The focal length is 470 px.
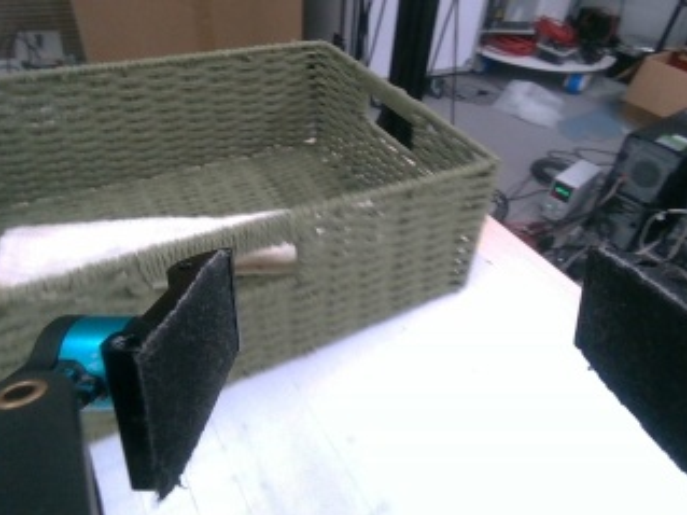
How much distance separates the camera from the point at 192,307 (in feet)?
0.264

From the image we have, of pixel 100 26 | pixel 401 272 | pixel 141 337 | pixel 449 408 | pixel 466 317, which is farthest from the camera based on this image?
pixel 100 26

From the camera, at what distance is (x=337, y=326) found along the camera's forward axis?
12.86 inches

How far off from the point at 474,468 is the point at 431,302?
0.439ft

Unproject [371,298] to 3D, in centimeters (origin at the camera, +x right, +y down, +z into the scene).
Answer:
(2.0, 2.9, 32.9)

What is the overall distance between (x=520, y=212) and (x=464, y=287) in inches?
54.30

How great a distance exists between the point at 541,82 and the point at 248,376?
9.101ft

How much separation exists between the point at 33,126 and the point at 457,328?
1.241 ft

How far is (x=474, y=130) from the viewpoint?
2.129m

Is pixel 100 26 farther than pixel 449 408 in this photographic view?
Yes

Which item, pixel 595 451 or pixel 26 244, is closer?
pixel 595 451

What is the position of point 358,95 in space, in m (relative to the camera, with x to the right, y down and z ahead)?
(0.014, -0.151, 0.438)

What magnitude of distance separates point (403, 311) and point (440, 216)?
0.275ft

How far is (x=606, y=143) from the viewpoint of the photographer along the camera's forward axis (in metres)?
2.114

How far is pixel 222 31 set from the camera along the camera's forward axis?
5.300 feet

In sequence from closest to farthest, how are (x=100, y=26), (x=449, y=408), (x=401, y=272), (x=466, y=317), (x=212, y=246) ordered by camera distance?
(x=212, y=246), (x=449, y=408), (x=401, y=272), (x=466, y=317), (x=100, y=26)

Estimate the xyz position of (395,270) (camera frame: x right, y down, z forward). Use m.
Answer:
(0.036, 0.009, 0.324)

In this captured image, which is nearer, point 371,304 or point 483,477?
point 483,477

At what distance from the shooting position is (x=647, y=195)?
135.4cm

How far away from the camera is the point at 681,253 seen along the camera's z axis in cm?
142.5

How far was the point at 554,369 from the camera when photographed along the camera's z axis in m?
0.331

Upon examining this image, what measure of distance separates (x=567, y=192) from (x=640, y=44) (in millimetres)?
1900

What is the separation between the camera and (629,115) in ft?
7.687
